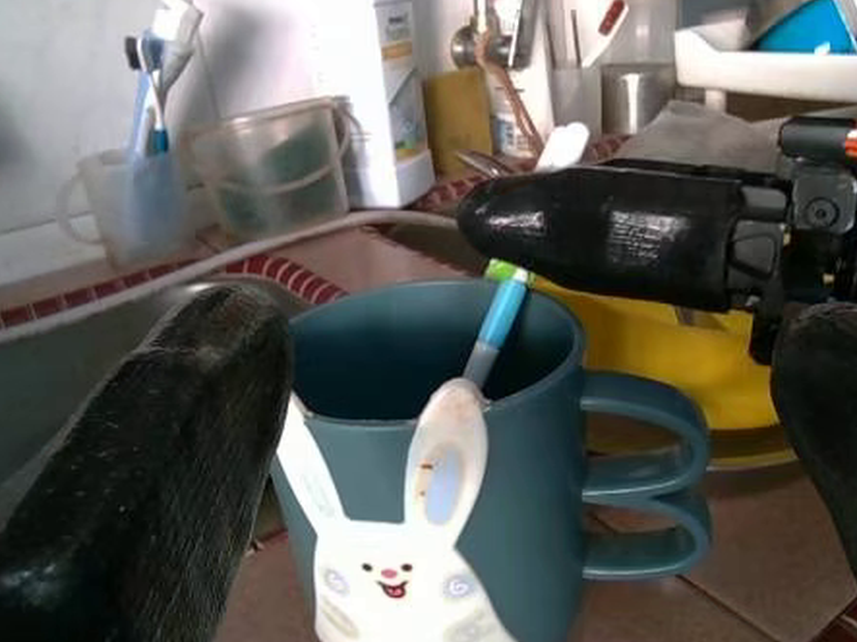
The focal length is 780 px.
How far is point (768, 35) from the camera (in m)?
0.815
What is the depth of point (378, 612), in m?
0.181
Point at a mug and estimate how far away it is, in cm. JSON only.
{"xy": [432, 494], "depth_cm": 16.6}
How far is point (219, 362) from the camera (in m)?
0.077
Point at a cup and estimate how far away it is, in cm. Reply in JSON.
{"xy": [136, 196], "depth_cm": 54.0}
